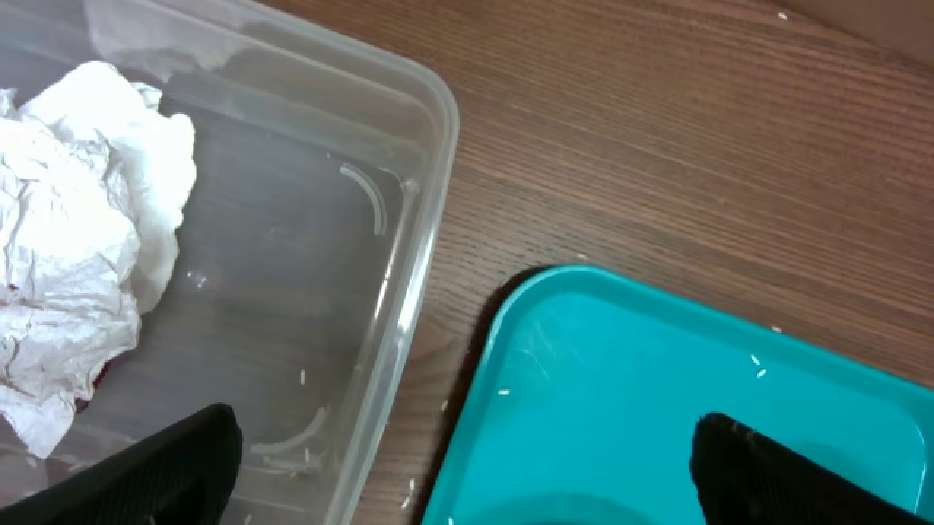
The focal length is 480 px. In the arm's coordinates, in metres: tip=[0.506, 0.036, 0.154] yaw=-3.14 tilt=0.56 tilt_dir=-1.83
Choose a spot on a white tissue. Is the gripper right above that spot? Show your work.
White tissue: at (95, 153)
Where the gripper would land: (418, 353)
Gap right in the image ≈ -0.132 m
Gap up in the image ≈ 0.083 m
Image right, in the arm's axes = (cos(yaw), sin(yaw)) = (cos(-3.14), sin(-3.14)) = (-1.000, -0.002)
Image up, in the arm's axes = (-sin(yaw), cos(yaw)) = (0.002, -1.000)
Move = gap right * image right + gap up * image up = -0.132 * (-1.000, -0.002) + 0.083 * (0.002, -1.000) = (0.132, -0.083) m
New position = tip + move = (0.506, 0.036) + (0.132, -0.083) = (0.638, -0.047) m
Length of the move = sqrt(0.132^2 + (-0.083)^2) = 0.156 m
Lined up (within 0.02 m)? 0.156 >= 0.02, so no
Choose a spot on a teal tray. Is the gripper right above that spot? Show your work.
Teal tray: at (615, 359)
Where the gripper would land: (418, 353)
Gap right in the image ≈ 0.107 m
Gap up in the image ≈ -0.004 m
Image right, in the arm's axes = (cos(yaw), sin(yaw)) = (cos(-3.14), sin(-3.14)) = (-1.000, -0.002)
Image up, in the arm's axes = (-sin(yaw), cos(yaw)) = (0.002, -1.000)
Move = gap right * image right + gap up * image up = 0.107 * (-1.000, -0.002) + (-0.004) * (0.002, -1.000) = (-0.107, 0.004) m
New position = tip + move = (0.506, 0.036) + (-0.107, 0.004) = (0.399, 0.040) m
Length of the move = sqrt((-0.107)^2 + 0.004^2) = 0.107 m
Lined up (within 0.02 m)? 0.107 >= 0.02, so no
